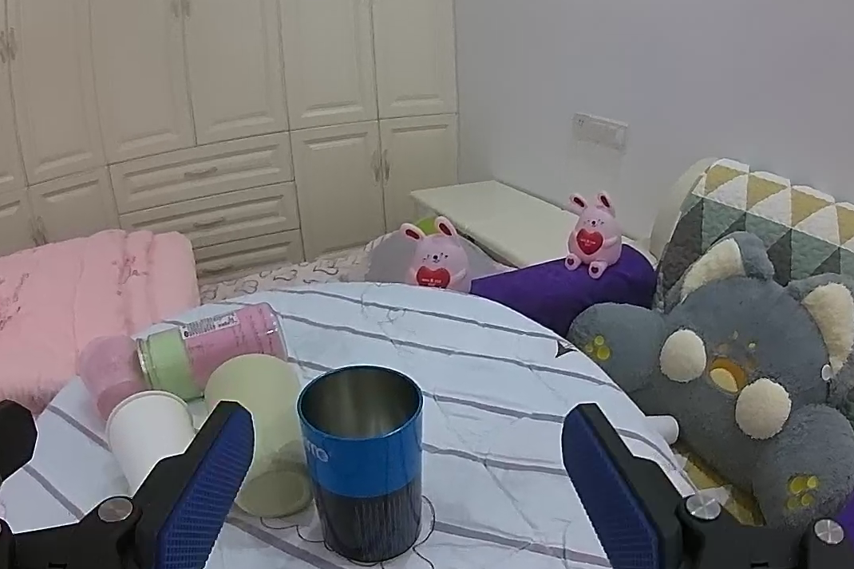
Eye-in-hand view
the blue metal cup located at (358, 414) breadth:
0.060m
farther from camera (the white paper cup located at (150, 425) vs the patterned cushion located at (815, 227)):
the patterned cushion
